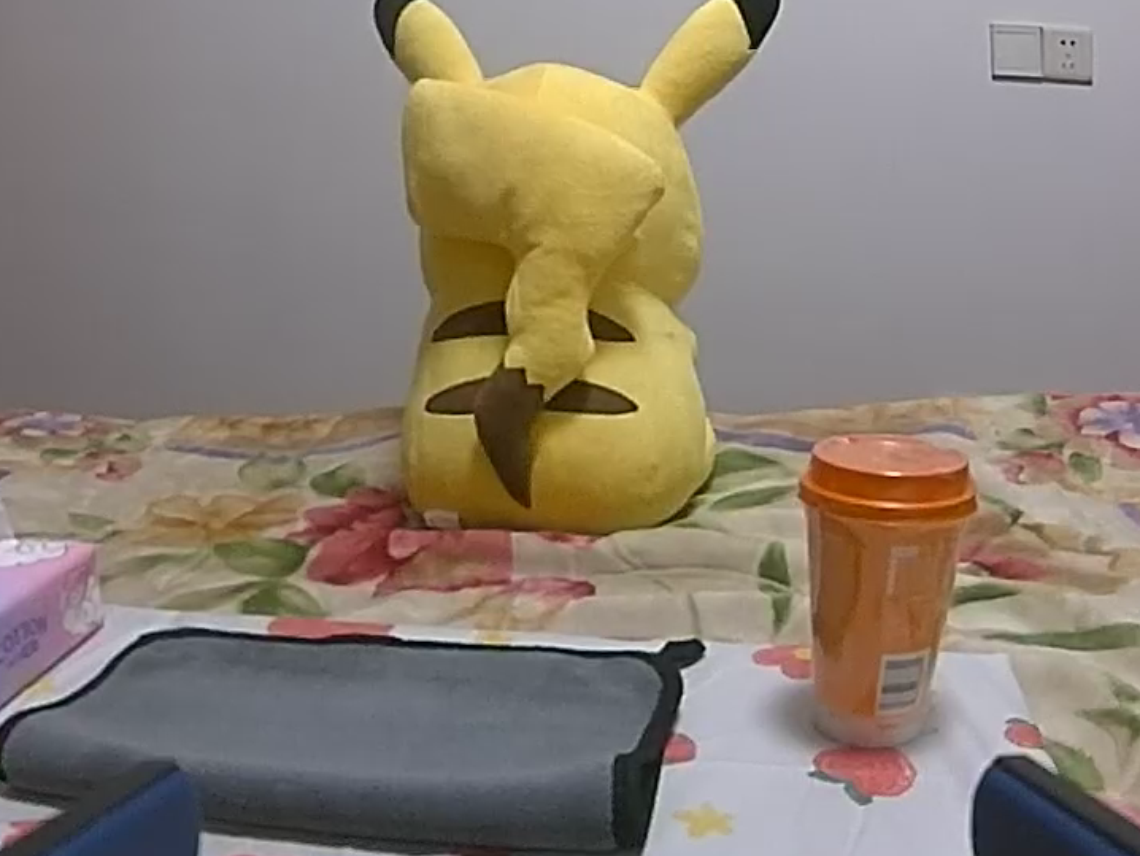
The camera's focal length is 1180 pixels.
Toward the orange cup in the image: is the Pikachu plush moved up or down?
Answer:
Down.
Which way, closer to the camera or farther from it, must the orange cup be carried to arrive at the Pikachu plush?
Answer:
Farther.
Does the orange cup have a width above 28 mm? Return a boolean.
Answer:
True
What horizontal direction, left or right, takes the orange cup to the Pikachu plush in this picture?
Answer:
Left.
